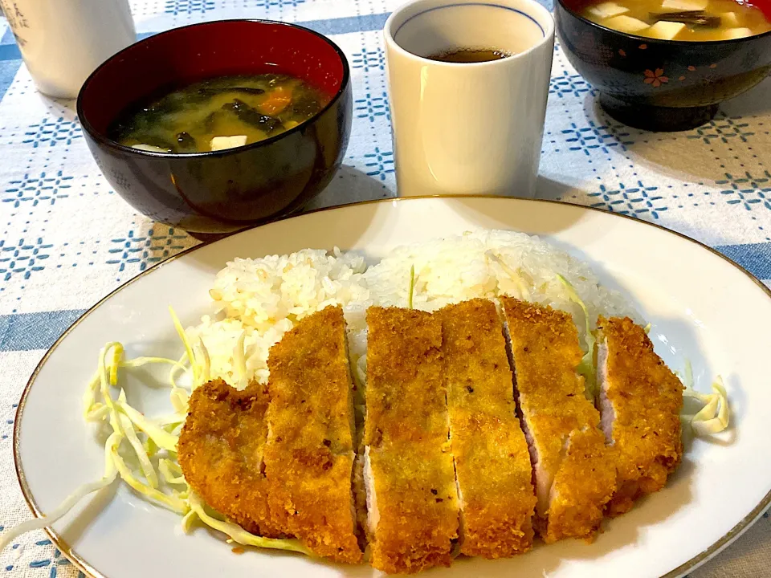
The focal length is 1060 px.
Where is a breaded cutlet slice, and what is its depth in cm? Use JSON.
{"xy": [313, 437], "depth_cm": 36.8}
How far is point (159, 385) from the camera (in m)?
0.423
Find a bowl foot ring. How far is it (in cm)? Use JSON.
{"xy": [657, 115], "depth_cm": 53.8}
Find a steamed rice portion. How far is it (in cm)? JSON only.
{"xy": [387, 284], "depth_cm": 44.7}
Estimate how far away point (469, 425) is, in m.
0.368
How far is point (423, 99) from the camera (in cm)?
44.4
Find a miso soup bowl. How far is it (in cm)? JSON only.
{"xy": [229, 169], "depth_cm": 43.4}
